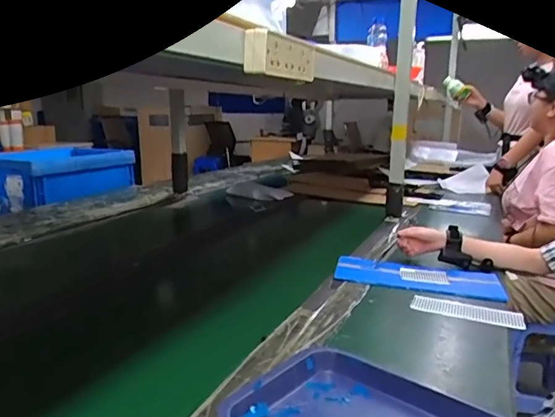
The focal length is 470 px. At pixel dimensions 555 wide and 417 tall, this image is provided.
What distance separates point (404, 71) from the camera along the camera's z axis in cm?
143.1

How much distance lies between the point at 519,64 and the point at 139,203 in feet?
6.066

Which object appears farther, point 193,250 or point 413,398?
point 193,250

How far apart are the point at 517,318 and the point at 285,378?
49.0 centimetres

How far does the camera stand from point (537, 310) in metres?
1.558

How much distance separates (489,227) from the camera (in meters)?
1.683

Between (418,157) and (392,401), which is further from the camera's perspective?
(418,157)

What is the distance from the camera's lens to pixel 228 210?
201.5cm

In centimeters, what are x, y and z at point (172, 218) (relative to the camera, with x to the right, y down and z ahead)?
(-41.5, 3.8, 187.9)

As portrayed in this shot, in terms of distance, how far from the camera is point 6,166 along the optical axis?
2287 mm

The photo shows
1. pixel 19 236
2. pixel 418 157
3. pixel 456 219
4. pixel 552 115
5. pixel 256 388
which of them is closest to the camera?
pixel 256 388

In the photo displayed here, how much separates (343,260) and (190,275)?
920mm

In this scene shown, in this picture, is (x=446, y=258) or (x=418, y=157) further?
(x=418, y=157)

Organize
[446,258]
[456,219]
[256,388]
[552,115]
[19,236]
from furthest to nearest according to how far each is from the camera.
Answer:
1. [456,219]
2. [552,115]
3. [19,236]
4. [446,258]
5. [256,388]

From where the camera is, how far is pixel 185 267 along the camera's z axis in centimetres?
188.8

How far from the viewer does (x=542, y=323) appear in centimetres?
158.9

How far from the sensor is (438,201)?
1.924m

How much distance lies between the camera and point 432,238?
1094 mm

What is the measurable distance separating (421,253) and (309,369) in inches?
23.15

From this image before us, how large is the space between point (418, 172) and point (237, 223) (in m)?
1.076

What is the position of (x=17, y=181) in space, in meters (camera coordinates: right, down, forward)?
(-1.227, -0.127, 2.238)

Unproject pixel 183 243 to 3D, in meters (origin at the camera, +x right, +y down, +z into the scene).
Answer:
(-0.385, 0.143, 1.937)

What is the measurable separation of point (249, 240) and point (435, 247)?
1085 mm
